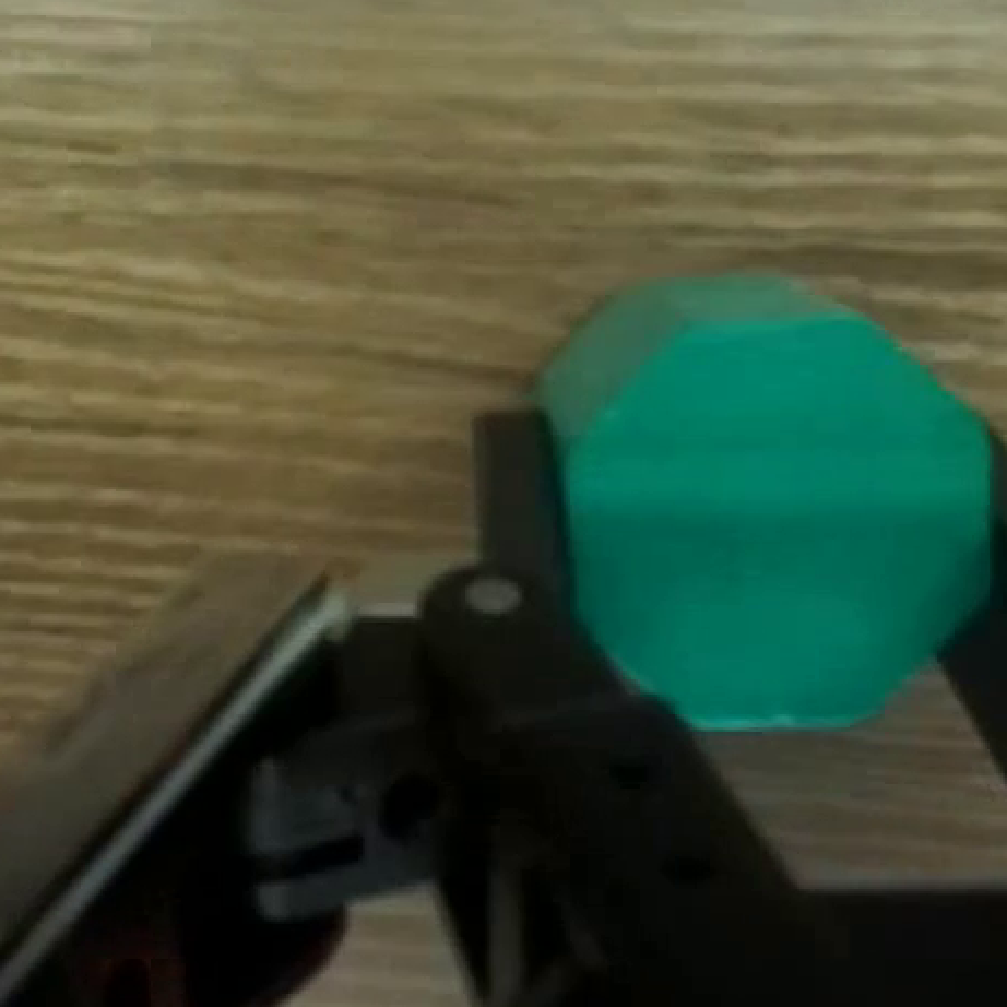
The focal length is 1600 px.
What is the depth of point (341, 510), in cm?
20.4
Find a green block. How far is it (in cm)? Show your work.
Pixel: (772, 442)
Edges: (566, 516), (989, 485)
Apparent size = √((989 − 566)² + (516 − 485)²) = 424 px
Real size ≈ 4.1 cm
Distance from the camera = focal length × real size / apparent size = 1600 × 4.1 / 424 = 15.5 cm
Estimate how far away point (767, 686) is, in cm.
15.7
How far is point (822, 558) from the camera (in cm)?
15.5
